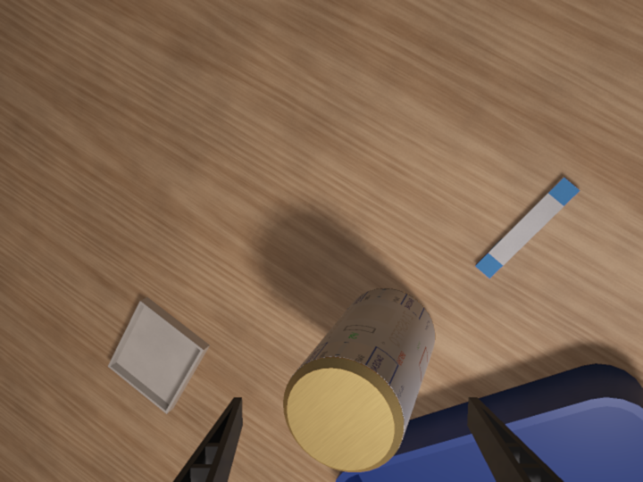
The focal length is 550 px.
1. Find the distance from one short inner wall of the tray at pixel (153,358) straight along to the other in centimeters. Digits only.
7.3
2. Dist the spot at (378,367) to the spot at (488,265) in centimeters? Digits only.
12.0
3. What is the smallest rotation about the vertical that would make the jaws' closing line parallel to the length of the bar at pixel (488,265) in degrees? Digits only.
52
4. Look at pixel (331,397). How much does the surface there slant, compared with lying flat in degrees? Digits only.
0
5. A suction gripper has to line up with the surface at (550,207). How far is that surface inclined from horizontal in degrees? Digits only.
0
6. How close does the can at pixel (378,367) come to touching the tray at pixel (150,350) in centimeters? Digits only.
12.0
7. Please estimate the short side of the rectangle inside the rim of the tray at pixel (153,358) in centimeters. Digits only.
6.3
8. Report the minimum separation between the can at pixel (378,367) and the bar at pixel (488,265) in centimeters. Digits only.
4.6
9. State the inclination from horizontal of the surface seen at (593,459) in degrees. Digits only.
0
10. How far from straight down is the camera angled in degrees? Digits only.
24
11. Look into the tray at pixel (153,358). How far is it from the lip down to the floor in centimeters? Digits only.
0.8
